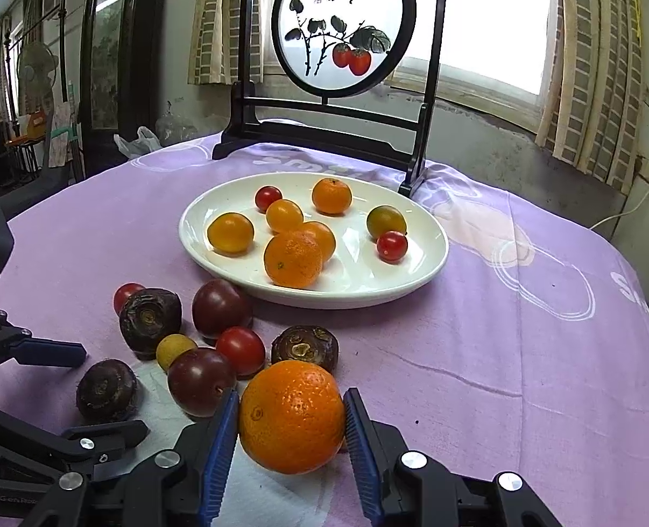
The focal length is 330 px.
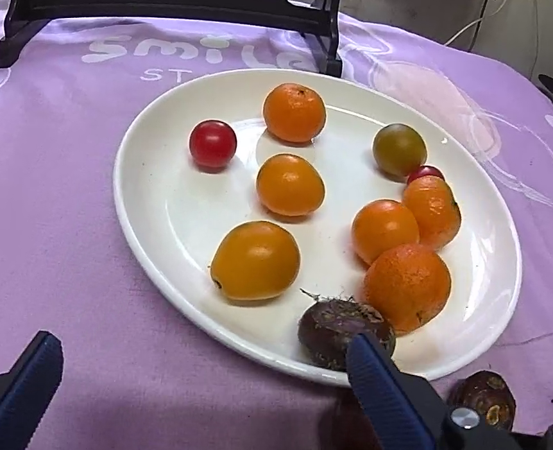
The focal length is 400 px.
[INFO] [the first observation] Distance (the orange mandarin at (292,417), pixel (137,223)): 33.3 cm
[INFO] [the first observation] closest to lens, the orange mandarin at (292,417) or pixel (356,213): The orange mandarin at (292,417)
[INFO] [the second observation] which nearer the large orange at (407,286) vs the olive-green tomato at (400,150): The large orange
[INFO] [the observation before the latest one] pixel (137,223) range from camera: 34.0 cm
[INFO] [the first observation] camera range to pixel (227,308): 20.5 cm
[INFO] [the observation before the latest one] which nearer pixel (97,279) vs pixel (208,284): Pixel (208,284)
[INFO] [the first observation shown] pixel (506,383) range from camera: 21.1 cm
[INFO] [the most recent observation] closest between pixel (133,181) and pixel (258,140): Pixel (133,181)
